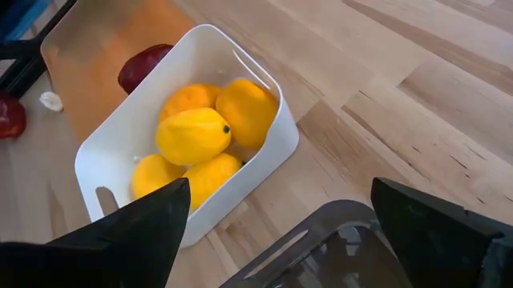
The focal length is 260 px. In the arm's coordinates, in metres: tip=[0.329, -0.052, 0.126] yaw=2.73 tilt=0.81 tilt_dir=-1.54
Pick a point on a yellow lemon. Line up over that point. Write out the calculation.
Yellow lemon: pixel (193, 136)
Spot straight below the gripper: (318, 204)
Offset right in the picture ≈ -0.095 m
Offset up in the picture ≈ 0.058 m
Picture right, in the arm's axes = (cos(yaw), sin(yaw)) = (cos(2.73), sin(2.73)) = (-0.916, 0.400)
Picture up, in the arm's axes = (-sin(yaw), cos(yaw)) = (-0.400, -0.916)
Move = offset right × picture right + offset up × picture up = -0.095 × (-0.916, 0.400) + 0.058 × (-0.400, -0.916) = (0.064, -0.091) m
Goal = tip + move = (0.329, -0.052) + (0.064, -0.091) = (0.393, -0.143) m
Distance to move = √(0.064² + (-0.091)²) = 0.111 m
Lined up already (within 0.02 m)? 0.111 ≥ 0.02, so no
